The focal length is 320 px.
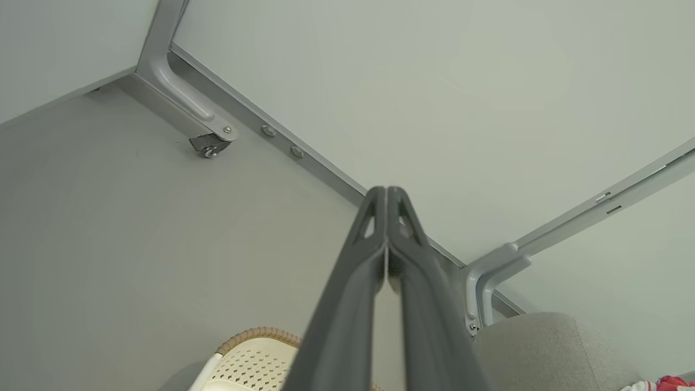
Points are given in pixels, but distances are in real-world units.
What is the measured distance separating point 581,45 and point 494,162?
268 mm

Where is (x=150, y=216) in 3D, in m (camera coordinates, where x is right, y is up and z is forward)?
(-0.302, -0.033, 0.525)

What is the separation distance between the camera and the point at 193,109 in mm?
594

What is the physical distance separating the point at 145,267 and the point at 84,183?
15.5 centimetres

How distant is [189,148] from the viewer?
634 millimetres

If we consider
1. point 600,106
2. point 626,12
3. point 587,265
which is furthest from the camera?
point 587,265

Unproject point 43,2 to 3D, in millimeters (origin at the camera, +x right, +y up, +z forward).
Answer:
(-305, 192, 323)

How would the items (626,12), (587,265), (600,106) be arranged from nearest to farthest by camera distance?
(626,12)
(600,106)
(587,265)

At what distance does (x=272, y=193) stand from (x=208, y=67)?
0.940 ft

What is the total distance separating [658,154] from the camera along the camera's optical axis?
1.944 feet

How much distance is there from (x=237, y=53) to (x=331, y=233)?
0.42 metres

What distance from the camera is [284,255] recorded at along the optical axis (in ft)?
2.08

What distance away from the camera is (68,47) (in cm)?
39.6

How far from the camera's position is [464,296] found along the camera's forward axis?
827 millimetres

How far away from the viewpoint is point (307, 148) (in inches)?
29.29

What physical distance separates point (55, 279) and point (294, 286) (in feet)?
1.09

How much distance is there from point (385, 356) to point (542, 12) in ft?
2.26

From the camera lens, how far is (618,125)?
0.57 metres

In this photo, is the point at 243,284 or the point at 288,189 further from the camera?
the point at 288,189

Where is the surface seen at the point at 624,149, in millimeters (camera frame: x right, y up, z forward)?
(566, 92, 599)

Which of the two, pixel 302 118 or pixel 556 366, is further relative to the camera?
pixel 302 118

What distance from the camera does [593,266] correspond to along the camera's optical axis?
0.80 meters

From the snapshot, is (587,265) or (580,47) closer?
(580,47)
